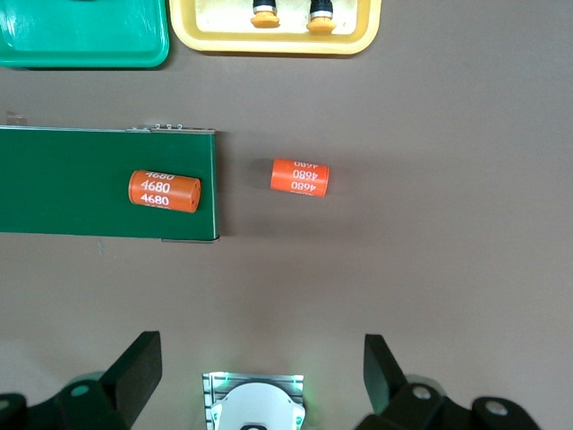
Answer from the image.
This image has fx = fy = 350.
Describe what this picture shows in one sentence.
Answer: Two orange cylinders with white numbers on them, one on a dark green box-like surface and one on a plain grey-brown surface, are seen from above, with a green tray and a yellow tray at the top and black gripper parts at the bottom.
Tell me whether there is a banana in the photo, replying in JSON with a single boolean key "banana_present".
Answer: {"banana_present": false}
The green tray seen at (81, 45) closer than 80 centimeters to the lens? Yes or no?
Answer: yes
